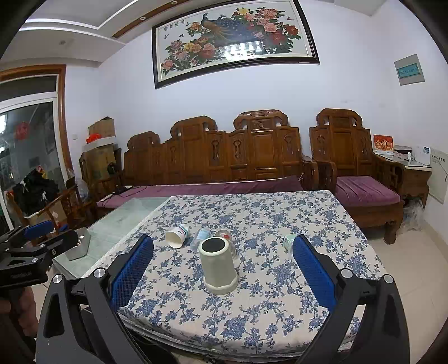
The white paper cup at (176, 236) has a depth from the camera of 0.574m.
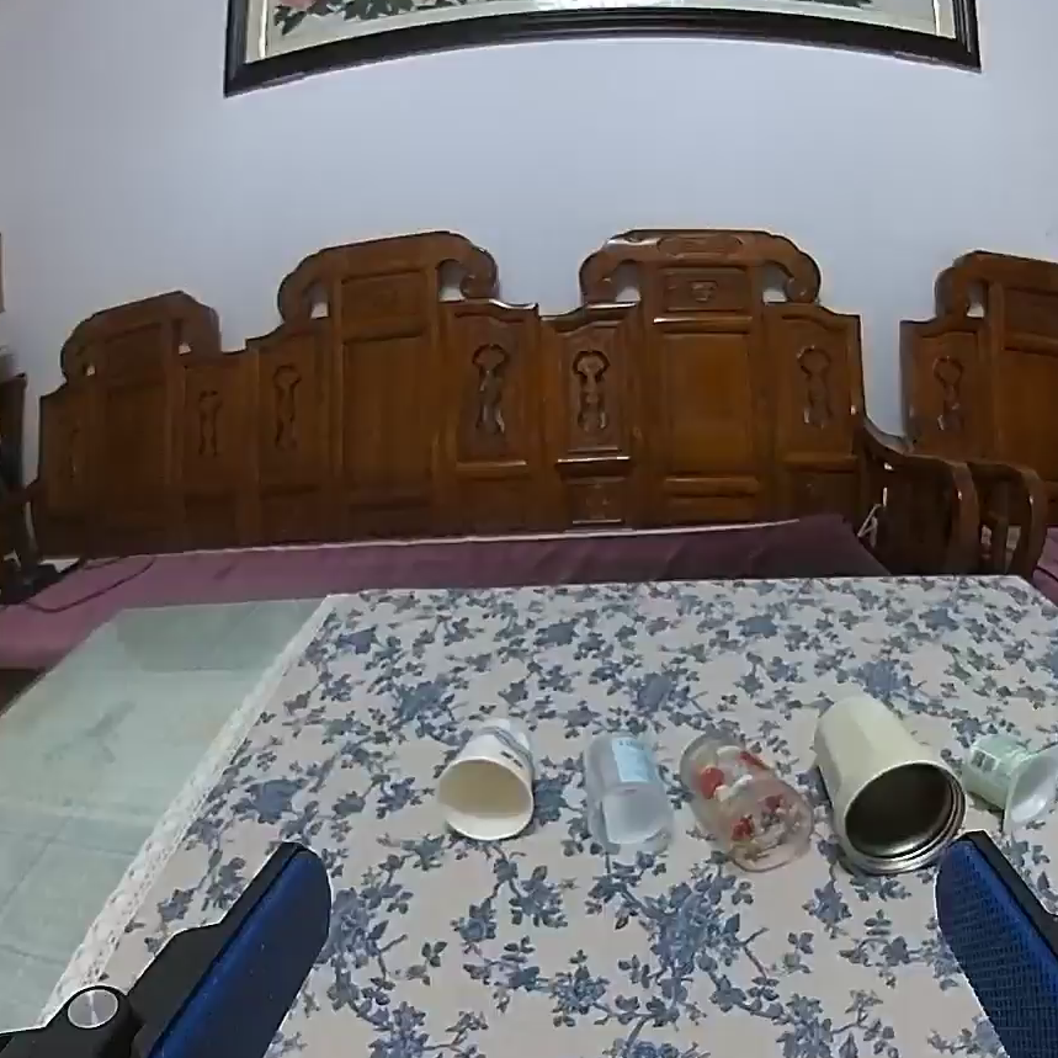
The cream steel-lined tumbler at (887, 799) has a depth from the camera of 0.498m.
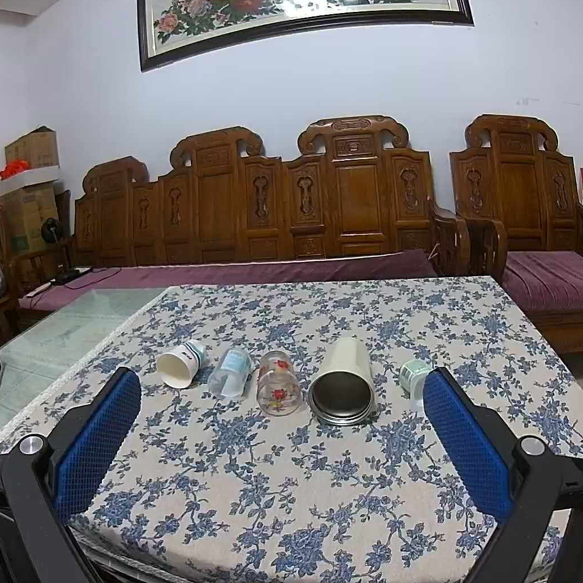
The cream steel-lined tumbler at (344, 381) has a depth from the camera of 0.444m.
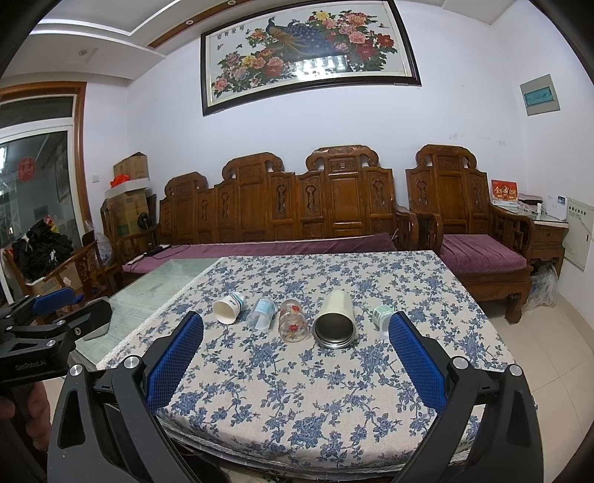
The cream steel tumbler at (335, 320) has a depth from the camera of 0.448m.
